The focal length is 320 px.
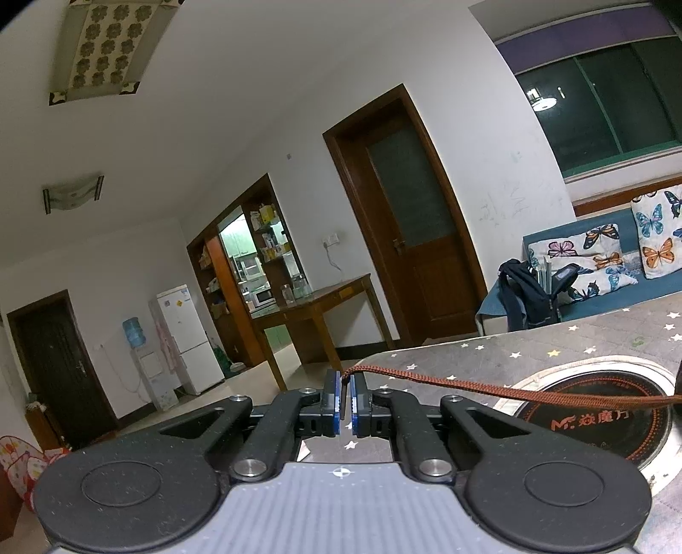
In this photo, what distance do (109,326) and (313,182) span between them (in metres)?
3.36

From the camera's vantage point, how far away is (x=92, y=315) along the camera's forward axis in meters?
3.35

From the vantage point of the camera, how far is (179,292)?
154.13 inches

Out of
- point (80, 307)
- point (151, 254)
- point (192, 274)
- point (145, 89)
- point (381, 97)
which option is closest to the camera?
point (145, 89)

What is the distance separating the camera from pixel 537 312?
1.18 m

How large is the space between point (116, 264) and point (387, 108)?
159.43 inches

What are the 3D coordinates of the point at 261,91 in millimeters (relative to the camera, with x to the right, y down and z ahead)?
(-709, -1843, 2281)

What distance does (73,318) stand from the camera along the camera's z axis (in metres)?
3.13

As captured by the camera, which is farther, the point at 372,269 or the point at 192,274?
the point at 192,274

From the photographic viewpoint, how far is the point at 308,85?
7.944 ft

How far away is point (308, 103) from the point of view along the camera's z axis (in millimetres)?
2489

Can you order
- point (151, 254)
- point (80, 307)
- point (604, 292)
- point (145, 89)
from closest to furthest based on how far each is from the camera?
point (604, 292), point (145, 89), point (80, 307), point (151, 254)

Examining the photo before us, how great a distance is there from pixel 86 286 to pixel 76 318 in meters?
0.47

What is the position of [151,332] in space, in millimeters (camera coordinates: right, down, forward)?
(-2713, 447, 3929)

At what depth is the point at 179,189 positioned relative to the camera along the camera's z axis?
11.638ft

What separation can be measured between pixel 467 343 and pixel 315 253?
2.45 m

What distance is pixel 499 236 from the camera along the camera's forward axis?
1.97 meters

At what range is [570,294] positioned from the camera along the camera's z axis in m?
1.36

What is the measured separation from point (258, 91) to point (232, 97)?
0.791ft

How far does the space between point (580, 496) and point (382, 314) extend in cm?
277.2

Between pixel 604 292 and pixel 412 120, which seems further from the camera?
pixel 412 120

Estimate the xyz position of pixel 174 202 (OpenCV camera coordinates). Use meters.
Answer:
(-2.343, -1.383, 3.851)
